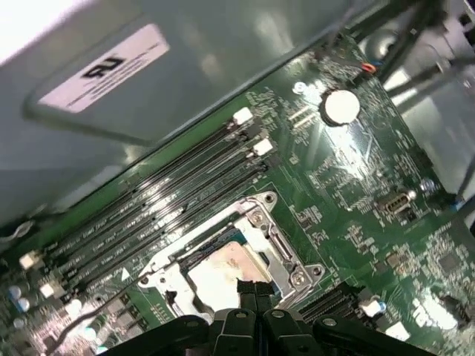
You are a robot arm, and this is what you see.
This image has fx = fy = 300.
green printed motherboard (x, y) = <356, 186>
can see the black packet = no
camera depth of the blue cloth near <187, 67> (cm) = not in this picture
object width the round silver coin battery (cm) = 2.4
pixel of the cpu = <223, 273>
